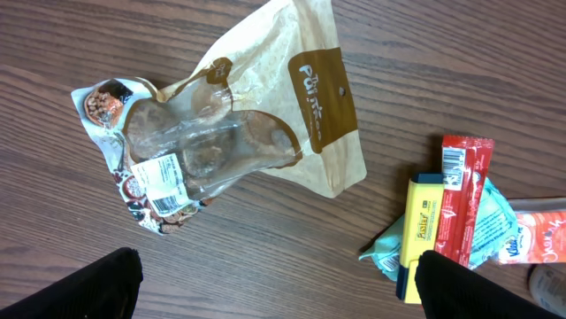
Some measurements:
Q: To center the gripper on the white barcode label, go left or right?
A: left
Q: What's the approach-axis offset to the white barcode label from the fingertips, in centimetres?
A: 12.4
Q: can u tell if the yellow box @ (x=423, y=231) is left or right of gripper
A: right
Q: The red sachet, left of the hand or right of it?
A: right
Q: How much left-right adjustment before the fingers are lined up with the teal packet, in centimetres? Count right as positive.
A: +16.5
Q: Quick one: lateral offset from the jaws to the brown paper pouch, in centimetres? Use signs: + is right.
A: +1.9
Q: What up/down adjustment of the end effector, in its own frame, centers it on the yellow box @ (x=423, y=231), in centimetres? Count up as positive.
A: -7.6
